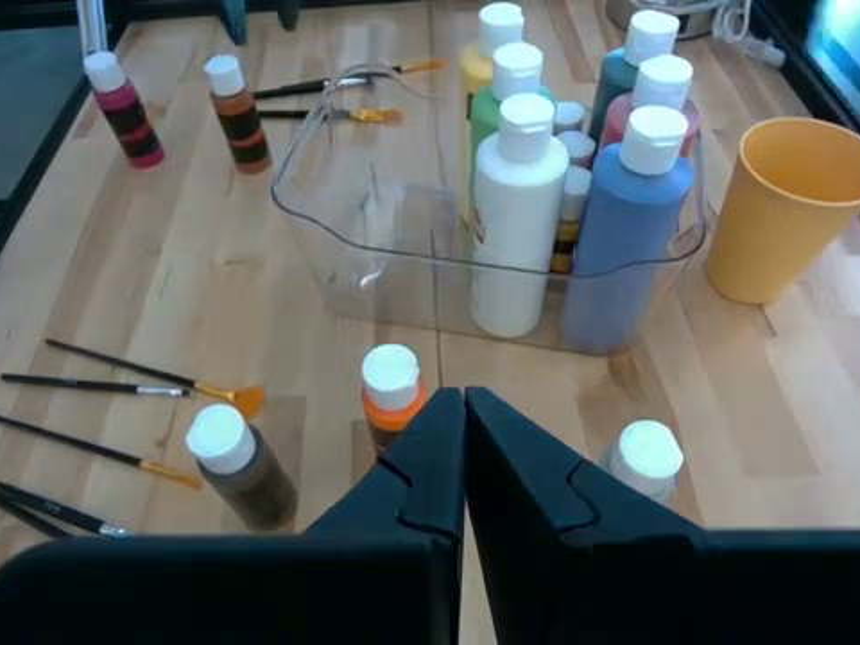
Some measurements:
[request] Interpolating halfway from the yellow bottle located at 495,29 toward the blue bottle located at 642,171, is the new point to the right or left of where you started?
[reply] right
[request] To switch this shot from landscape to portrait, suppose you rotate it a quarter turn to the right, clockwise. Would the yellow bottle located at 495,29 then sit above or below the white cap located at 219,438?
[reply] below
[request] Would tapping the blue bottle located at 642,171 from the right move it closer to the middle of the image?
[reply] yes
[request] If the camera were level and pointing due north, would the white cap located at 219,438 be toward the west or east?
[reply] west
